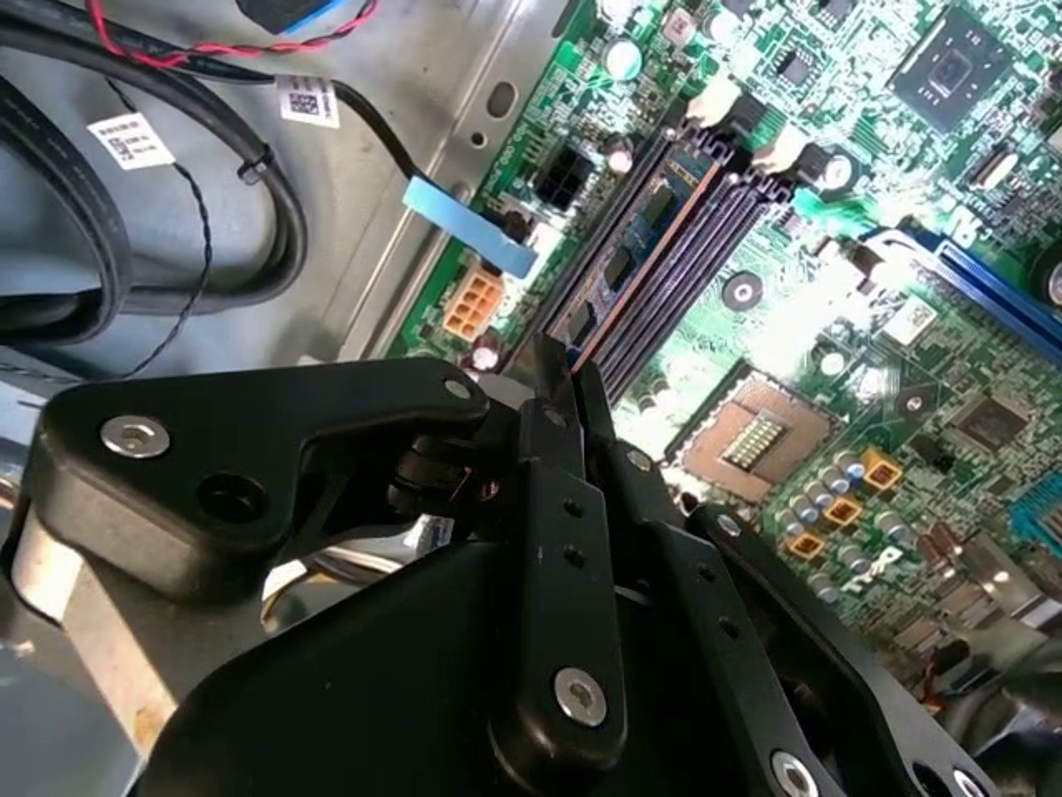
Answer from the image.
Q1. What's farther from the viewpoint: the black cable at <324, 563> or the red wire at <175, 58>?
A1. black cable

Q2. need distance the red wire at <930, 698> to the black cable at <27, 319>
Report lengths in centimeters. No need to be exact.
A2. 32

